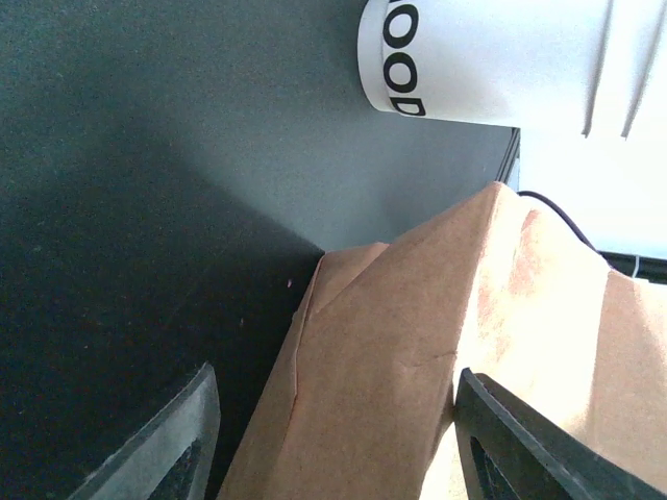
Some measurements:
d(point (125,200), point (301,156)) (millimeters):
84
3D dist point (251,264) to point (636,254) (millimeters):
812
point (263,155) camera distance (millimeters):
159
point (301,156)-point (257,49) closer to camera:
point (257,49)
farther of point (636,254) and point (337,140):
point (636,254)
